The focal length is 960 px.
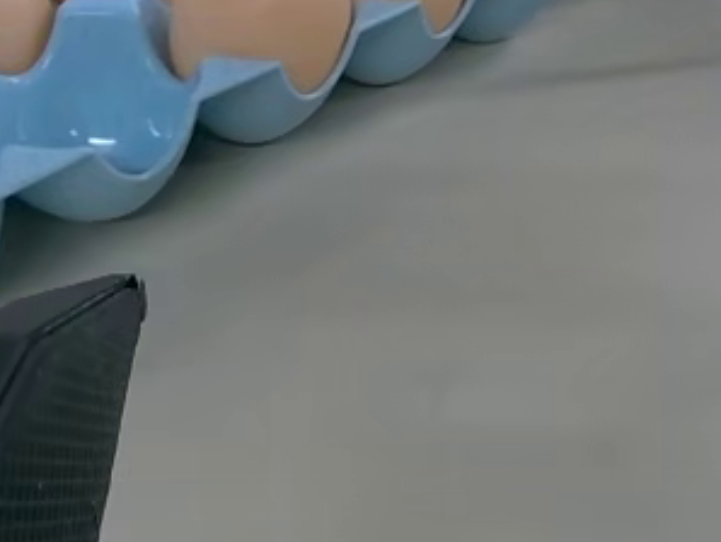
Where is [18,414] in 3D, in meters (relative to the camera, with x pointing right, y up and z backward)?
(-0.025, -0.011, -0.071)

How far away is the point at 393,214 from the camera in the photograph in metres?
0.229

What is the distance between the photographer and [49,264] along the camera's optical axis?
215mm

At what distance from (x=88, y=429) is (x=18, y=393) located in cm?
1.6

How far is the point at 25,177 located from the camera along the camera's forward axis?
17.9 cm

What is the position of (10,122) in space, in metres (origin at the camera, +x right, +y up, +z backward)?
(-0.074, 0.032, -0.204)

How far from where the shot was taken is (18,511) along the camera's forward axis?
71 millimetres

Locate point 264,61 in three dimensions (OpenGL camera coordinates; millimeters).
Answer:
(-21, 46, -212)

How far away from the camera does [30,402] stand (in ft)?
0.240

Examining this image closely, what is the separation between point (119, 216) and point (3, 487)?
16.6cm

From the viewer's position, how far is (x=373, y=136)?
0.255 m

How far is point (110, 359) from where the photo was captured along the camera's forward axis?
94mm

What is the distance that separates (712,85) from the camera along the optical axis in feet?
0.894

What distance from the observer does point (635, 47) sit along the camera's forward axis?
0.290m
